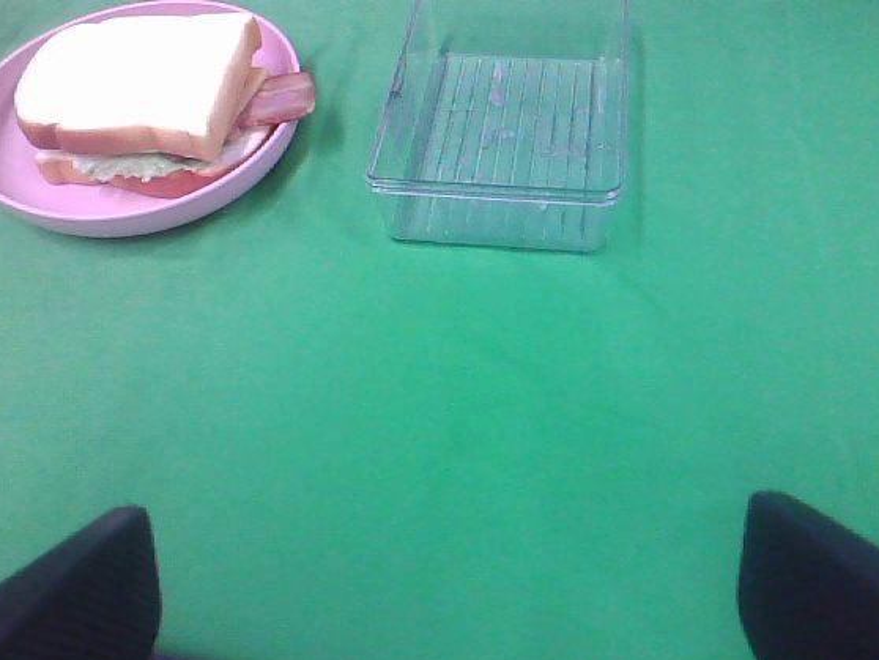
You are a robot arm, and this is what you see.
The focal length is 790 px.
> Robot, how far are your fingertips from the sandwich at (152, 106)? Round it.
39 cm
